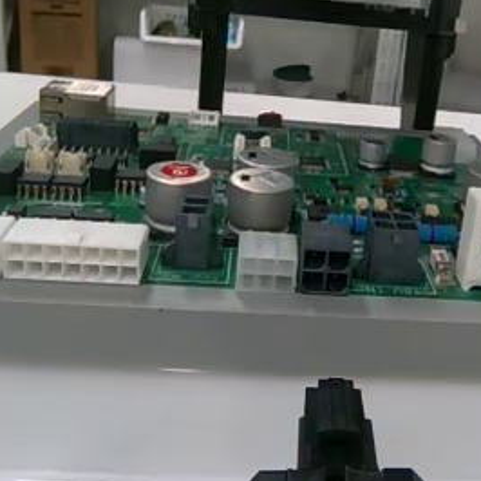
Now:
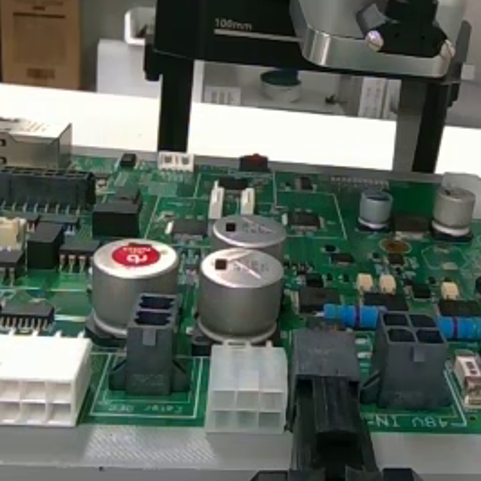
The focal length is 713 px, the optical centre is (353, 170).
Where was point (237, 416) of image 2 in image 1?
[260, 279]
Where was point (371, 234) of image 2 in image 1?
[369, 172]
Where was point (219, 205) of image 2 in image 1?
[242, 147]
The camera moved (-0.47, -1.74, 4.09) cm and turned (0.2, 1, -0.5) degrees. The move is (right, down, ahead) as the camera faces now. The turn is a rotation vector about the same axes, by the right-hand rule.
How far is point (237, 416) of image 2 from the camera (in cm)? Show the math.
Match in image 1: (260, 279)
Lens distortion: small
Without the rotation = (260, 279) rotated by (-0.2, -1, 0.5) degrees = (246, 281)
Disparity in y = 281 - 416 = -135 px
Pixels from centre = 281 - 170 = 111 px
Depth = (focal length × move down - pixels from centre × move ahead) / disparity = (713 × (-1.74) - 111 × 4.09) / (-135) = (-1240.62 - 453.99) / (-135) = -1694.61 / (-135) = 12.6 cm
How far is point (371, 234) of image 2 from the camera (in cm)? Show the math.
Match in image 1: (369, 172)
Lens distortion: small
Without the rotation = (369, 172) rotated by (-0.2, -1, 0.5) degrees = (357, 175)
Disparity in y = 175 - 234 = -59 px
Pixels from centre = 175 - 170 = 5 px
Depth = (focal length × move down - pixels from centre × move ahead) / disparity = (713 × (-1.74) - 5 × 4.09) / (-59) = (-1240.62 - 20.45) / (-59) = -1261.07 / (-59) = 21.4 cm
